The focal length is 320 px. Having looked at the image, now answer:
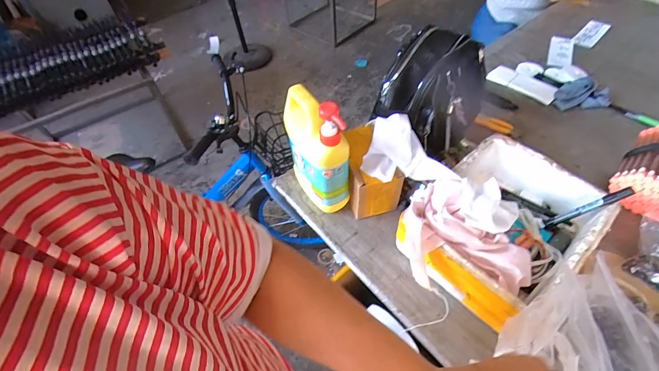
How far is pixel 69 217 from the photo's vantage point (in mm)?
178

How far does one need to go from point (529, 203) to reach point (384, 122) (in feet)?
1.04

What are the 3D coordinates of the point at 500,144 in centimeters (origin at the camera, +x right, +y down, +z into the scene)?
(33.0, -7.9, 62.0)

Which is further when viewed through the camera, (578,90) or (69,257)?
(578,90)

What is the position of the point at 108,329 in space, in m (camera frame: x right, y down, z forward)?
(-0.119, 0.077, 0.173)

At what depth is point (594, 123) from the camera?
767 mm

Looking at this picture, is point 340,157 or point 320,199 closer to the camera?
point 340,157

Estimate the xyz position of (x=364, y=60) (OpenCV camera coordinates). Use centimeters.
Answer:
(24.2, -87.3, 225.1)

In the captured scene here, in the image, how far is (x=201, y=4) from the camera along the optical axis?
90.93 inches

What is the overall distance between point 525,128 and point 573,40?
49.3cm

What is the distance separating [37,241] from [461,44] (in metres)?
0.63

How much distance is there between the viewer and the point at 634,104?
0.81 m

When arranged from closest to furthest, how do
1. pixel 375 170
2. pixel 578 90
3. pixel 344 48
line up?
1. pixel 375 170
2. pixel 578 90
3. pixel 344 48

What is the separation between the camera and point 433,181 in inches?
21.57

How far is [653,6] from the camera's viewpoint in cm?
110.1

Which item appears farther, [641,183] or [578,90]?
[578,90]

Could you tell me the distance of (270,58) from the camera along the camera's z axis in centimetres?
212.2

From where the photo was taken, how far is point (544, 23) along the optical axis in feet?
3.47

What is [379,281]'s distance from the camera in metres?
0.56

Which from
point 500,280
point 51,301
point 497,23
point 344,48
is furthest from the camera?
point 344,48

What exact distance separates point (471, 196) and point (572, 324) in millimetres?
204

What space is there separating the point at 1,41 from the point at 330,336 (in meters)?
2.29

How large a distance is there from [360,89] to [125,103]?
1.34 metres
